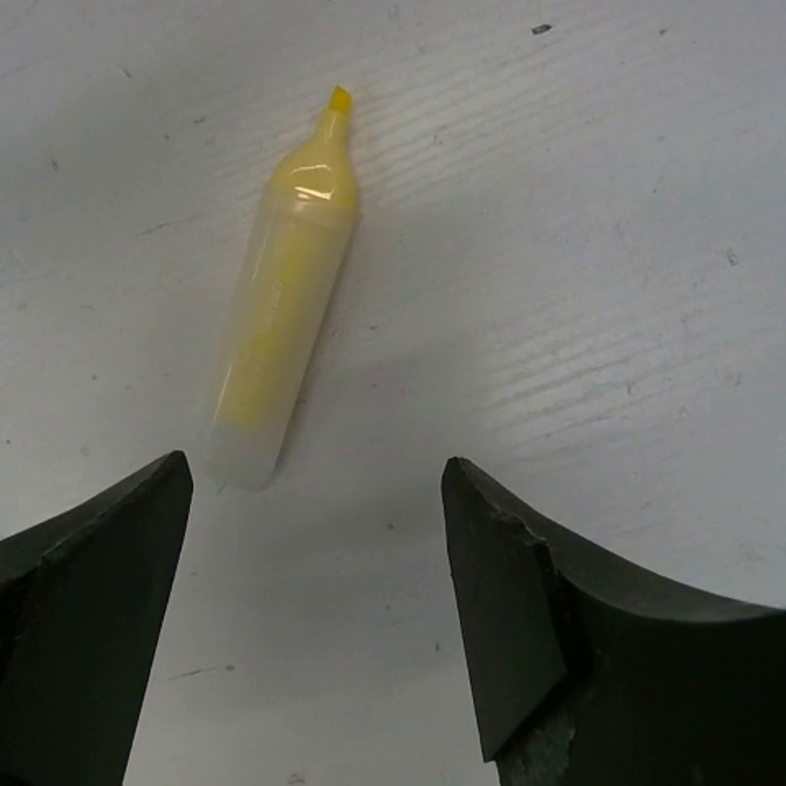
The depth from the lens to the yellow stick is 6.3 in.
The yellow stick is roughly 1.0 in across.
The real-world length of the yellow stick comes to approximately 4.3 in.
